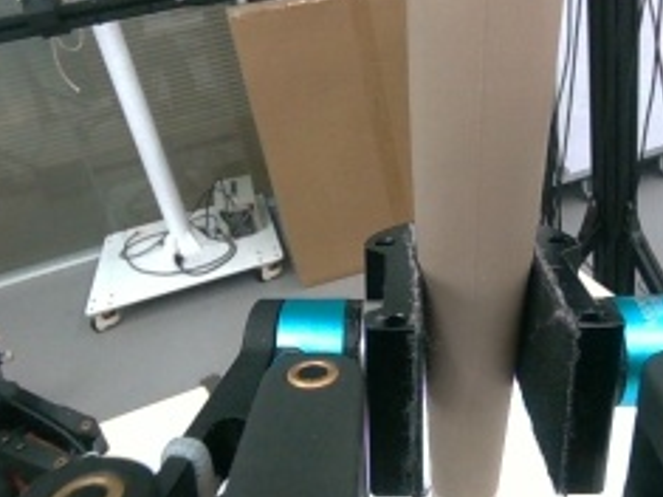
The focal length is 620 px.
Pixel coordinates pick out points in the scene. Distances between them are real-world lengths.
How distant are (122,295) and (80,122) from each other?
800mm

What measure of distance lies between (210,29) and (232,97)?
0.27 metres

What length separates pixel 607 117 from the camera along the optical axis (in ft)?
4.25

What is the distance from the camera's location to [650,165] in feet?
7.95

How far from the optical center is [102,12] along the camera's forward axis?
107.0 cm

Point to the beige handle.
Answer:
(475,199)

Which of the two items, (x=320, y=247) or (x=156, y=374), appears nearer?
(x=156, y=374)

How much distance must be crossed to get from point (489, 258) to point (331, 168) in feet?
6.33

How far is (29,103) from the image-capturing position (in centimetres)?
247.9

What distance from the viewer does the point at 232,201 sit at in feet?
8.12

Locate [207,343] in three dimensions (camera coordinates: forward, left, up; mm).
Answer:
(1993, 385, -299)

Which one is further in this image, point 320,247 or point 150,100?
point 150,100

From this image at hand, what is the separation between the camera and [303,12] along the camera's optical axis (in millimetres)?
1800

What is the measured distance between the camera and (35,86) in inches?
96.79

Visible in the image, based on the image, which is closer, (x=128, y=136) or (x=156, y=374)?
(x=156, y=374)

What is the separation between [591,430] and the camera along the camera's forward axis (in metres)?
0.08

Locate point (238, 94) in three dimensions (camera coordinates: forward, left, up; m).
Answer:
(2.563, 0.370, 0.627)

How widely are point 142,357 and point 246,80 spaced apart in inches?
36.10
